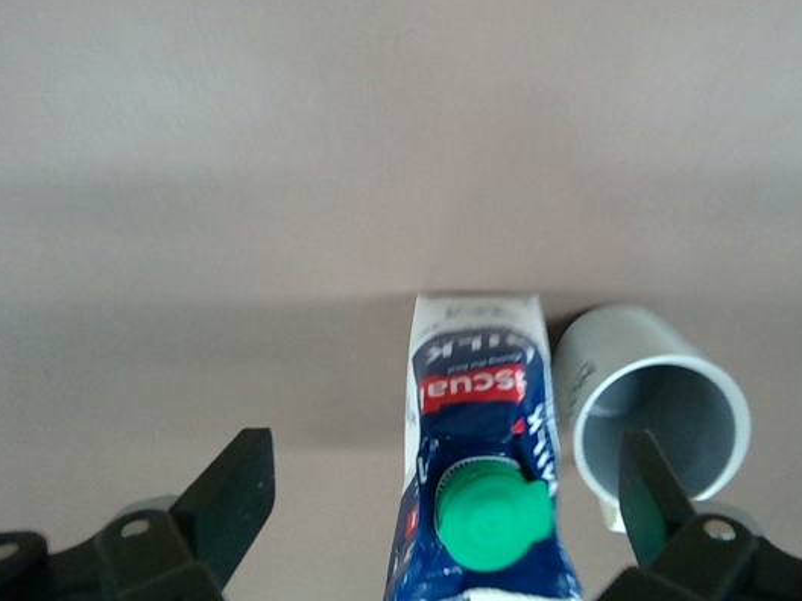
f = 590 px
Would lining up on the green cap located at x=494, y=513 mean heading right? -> yes
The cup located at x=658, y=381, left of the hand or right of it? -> right
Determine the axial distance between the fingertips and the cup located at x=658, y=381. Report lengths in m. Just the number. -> 0.188
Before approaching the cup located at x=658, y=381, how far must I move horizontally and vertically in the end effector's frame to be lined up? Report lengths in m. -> right: 0.116; down: 0.038
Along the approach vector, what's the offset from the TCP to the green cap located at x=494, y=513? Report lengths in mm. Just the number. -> 6
